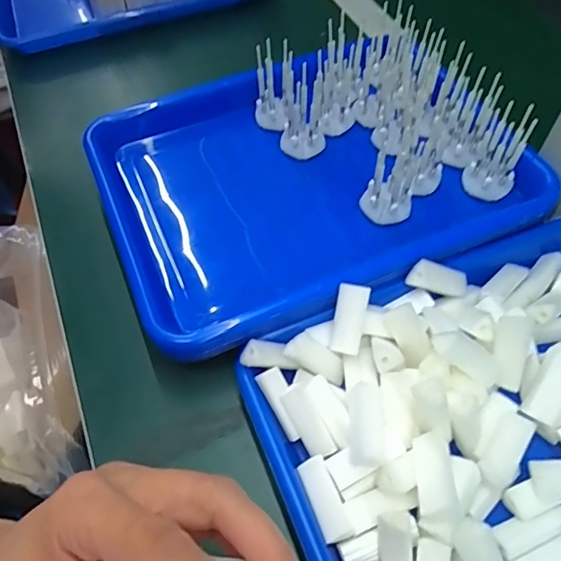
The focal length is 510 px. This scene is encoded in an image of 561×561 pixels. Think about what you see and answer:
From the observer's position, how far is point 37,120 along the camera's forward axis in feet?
1.874

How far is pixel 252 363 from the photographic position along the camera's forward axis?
0.332 meters

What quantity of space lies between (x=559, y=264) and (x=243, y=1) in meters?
0.472

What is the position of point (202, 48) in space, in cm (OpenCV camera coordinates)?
(-9.9, -29.2, 63.6)

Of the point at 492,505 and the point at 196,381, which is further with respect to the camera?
the point at 196,381

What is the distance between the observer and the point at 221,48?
2.107 ft

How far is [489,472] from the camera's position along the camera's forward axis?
0.988 feet

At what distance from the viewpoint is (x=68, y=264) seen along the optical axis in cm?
45.3

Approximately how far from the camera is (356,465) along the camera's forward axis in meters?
0.301

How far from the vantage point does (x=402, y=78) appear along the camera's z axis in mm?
455

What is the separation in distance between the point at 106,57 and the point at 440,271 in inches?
18.51

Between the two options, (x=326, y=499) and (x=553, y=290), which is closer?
(x=326, y=499)

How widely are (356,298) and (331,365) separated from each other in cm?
4.8

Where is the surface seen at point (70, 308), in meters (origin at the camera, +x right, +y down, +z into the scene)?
(-0.173, 0.023, 0.415)

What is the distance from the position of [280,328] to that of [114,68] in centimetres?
42.6

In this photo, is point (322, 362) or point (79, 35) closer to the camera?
point (322, 362)

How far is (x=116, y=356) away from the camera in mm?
416

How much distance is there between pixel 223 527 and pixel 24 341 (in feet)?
1.625

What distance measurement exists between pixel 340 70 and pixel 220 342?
0.278 metres

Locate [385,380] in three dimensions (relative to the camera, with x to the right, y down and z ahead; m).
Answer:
(0.065, 0.062, 0.323)

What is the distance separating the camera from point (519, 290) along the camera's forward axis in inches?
14.97

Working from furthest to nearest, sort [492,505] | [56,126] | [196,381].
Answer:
[56,126] > [196,381] > [492,505]

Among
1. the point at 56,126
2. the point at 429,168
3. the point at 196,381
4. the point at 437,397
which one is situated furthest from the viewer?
the point at 56,126
